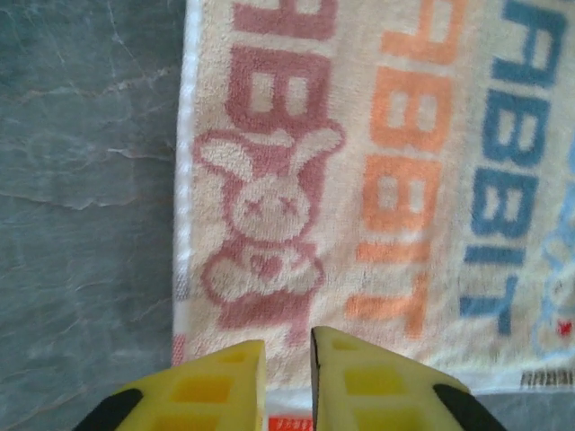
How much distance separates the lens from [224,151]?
0.458 ft

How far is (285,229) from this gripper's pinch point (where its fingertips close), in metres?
0.06

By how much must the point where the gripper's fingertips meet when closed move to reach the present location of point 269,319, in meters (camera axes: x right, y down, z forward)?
(-0.007, 0.010, 0.059)

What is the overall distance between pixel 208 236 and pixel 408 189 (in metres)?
0.09

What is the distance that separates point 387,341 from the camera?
0.17 metres

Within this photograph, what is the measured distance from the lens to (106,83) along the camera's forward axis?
0.438 feet

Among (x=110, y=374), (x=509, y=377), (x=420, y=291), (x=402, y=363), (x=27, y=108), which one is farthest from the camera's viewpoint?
(x=509, y=377)

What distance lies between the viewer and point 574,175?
192 mm

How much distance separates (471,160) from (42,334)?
20.4cm

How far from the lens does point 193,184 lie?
13.8cm

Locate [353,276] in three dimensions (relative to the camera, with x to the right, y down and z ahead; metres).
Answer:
(0.032, 0.027, 0.162)

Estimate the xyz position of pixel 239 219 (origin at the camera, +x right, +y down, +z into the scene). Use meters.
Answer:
(-0.018, 0.001, 0.146)

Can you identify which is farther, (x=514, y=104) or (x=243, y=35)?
(x=514, y=104)

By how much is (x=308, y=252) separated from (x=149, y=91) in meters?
0.09

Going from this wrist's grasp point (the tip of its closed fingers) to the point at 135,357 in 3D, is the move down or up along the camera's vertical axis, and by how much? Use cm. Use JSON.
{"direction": "down", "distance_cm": 2.6}

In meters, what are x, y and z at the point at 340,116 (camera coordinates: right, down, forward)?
(0.024, -0.042, 0.150)

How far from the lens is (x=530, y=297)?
19.4cm

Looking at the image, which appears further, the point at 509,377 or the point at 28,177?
the point at 509,377

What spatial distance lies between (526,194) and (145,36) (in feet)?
0.64

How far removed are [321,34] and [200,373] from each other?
0.13 metres

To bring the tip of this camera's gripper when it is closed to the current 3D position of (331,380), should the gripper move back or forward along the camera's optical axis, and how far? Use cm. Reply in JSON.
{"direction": "back", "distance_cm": 2.7}

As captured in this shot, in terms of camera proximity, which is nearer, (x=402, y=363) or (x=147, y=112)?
(x=402, y=363)

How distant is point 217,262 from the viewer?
0.475 feet

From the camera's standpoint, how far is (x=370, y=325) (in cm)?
16.8

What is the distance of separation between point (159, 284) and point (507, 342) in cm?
18.7

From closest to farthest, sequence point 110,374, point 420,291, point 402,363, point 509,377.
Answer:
point 402,363 < point 110,374 < point 420,291 < point 509,377

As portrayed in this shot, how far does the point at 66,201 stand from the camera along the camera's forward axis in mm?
136
